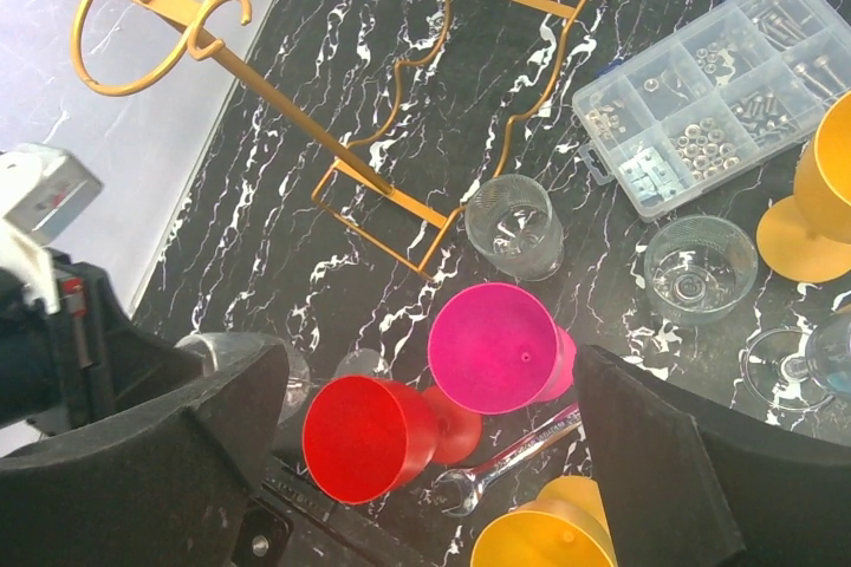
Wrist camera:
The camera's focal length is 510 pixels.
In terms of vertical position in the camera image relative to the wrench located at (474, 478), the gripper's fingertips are further up.
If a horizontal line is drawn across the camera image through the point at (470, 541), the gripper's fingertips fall above it.
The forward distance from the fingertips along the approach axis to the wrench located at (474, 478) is 9 centimeters.
